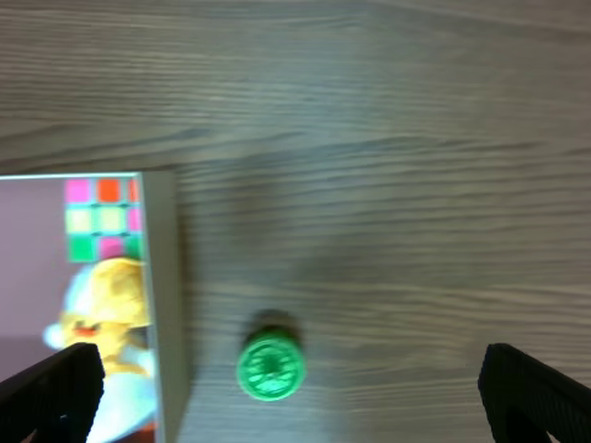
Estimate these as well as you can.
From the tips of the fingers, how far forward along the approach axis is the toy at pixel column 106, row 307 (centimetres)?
12.9 cm.

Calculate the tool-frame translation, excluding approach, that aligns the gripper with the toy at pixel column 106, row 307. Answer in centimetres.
11.1 cm left and 8.0 cm down.

